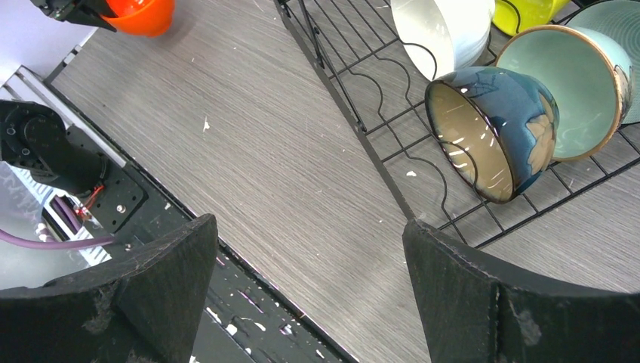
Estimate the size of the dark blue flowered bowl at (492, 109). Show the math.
Actual size ≈ 10.2 cm
Opposite edges: (458, 70), (537, 178)
Size in pixels = √((537 − 458)² + (178 − 70)²) = 134 px
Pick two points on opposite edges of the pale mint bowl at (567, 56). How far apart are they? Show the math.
Actual size ≈ 10.3 cm
Opposite edges: (541, 26), (610, 139)
Size in pixels = √((610 − 541)² + (139 − 26)²) = 132 px
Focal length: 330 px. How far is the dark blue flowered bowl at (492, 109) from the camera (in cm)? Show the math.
Distance = focal length × actual size / size in pixels = 330 × 10.2 / 134 = 25.1 cm
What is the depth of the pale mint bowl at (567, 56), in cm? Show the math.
Distance = focal length × actual size / size in pixels = 330 × 10.3 / 132 = 25.8 cm
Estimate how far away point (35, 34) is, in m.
0.575
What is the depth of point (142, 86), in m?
0.502
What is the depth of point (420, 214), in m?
0.348
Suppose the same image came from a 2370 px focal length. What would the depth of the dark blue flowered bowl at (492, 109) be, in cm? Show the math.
Distance = focal length × actual size / size in pixels = 2370 × 10.2 / 134 = 180.4 cm
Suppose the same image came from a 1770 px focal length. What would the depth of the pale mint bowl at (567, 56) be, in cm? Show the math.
Distance = focal length × actual size / size in pixels = 1770 × 10.3 / 132 = 138.1 cm
